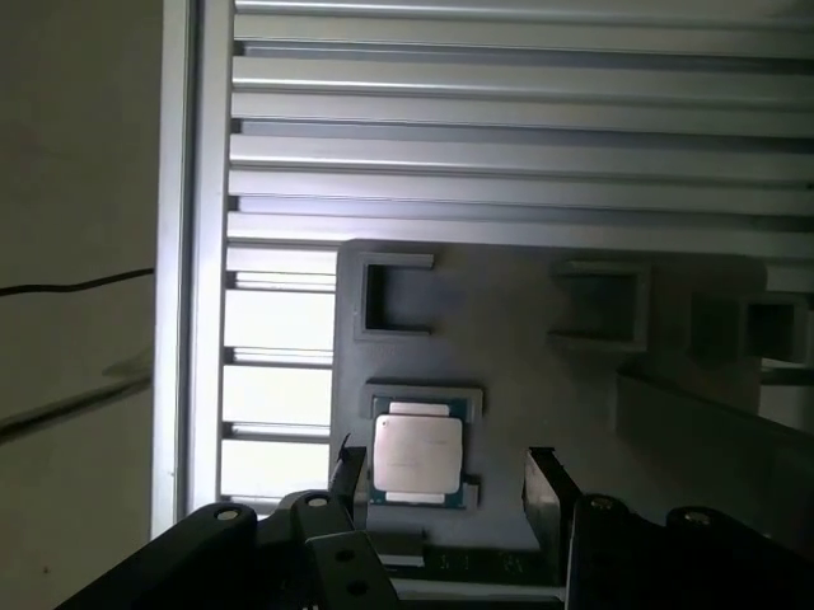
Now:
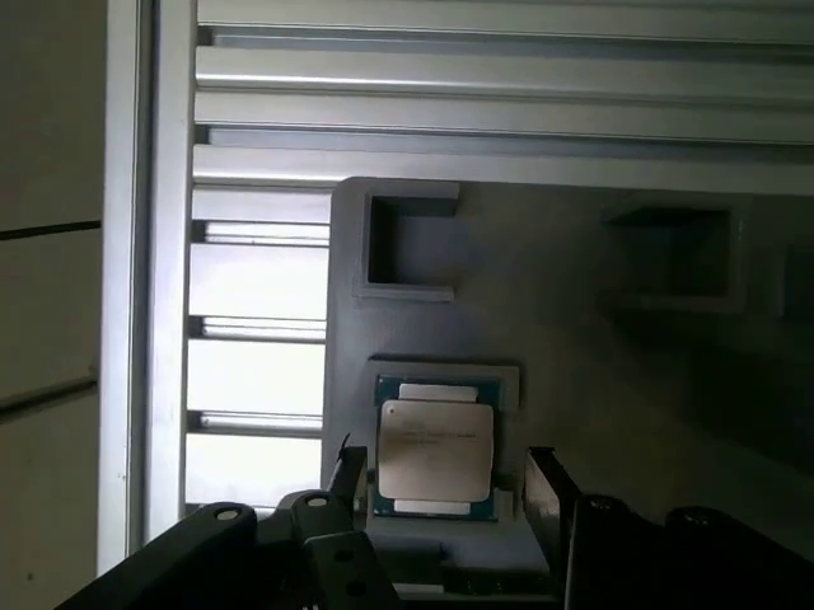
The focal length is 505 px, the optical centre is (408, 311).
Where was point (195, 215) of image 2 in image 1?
[228, 267]
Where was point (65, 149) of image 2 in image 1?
[78, 163]
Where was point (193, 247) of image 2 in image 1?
[228, 293]
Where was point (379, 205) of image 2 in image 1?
[374, 267]
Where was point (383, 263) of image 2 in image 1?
[376, 314]
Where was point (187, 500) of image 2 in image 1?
[222, 491]
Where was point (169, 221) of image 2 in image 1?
[207, 271]
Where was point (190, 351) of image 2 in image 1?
[224, 375]
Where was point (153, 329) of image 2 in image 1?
[195, 357]
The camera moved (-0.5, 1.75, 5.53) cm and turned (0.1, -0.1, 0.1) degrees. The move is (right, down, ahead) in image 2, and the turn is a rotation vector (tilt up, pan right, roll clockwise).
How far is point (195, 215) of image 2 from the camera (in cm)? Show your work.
Match in image 1: (228, 267)
Lens distortion: small
Corrected for the turn = (228, 267) rotated by (-0.1, 0.1, -0.1) degrees = (229, 268)
Parallax in y = 268 - 215 = 53 px
Pixels from centre = 268 - 311 = -43 px
Depth = (focal length * move down - pixels from centre * move ahead) / parallax = (505 * 1.75 - (-43) * 5.53) / 53 = (883.75 - (-237.79)) / 53 = 1121.54 / 53 = 21.2 cm
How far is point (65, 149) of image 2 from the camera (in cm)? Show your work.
Match in image 1: (78, 163)
Lens distortion: small
Corrected for the turn = (78, 163) rotated by (-0.1, 0.1, -0.1) degrees = (79, 165)
Parallax in y = 165 - 149 = 16 px
Pixels from centre = 165 - 311 = -146 px
Depth = (focal length * move down - pixels from centre * move ahead) / parallax = (505 * 1.75 - (-146) * 5.53) / 16 = (883.75 - (-807.38)) / 16 = 1691.13 / 16 = 105.7 cm
